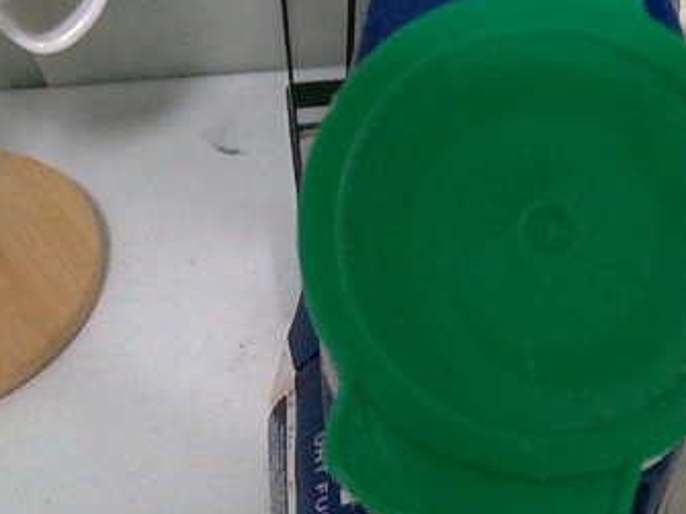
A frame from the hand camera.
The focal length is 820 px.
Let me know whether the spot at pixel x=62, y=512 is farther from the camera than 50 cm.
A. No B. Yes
A
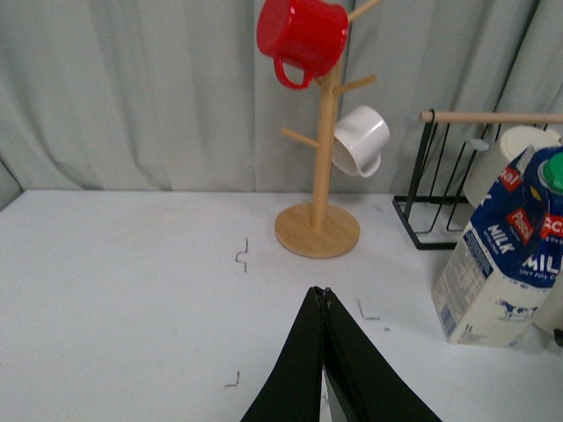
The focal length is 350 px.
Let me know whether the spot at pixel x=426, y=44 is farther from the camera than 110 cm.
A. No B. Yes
A
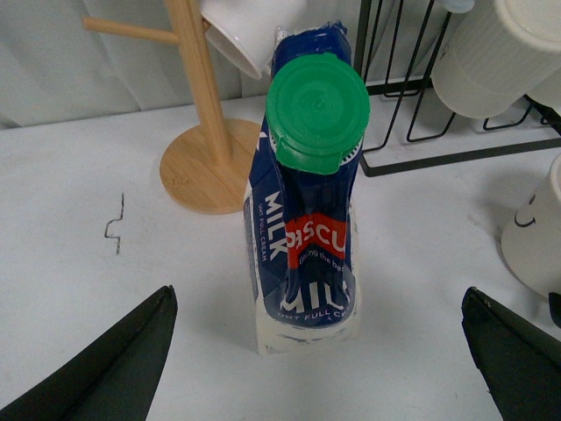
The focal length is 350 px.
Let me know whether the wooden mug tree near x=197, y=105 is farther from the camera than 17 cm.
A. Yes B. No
A
